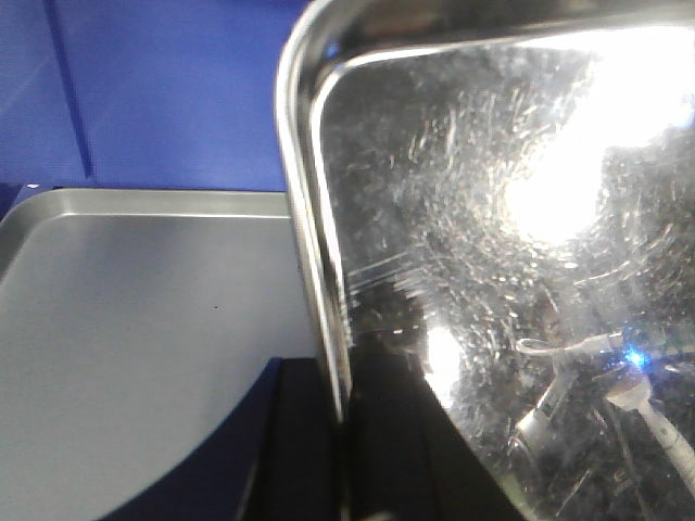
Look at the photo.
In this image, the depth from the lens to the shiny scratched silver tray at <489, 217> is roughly 14.5 cm.
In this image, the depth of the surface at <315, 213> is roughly 13.6 cm.
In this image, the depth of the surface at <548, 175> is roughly 14.5 cm.
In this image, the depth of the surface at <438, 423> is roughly 8.5 cm.
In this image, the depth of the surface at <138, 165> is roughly 37.7 cm.
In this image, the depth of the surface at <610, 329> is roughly 15.3 cm.
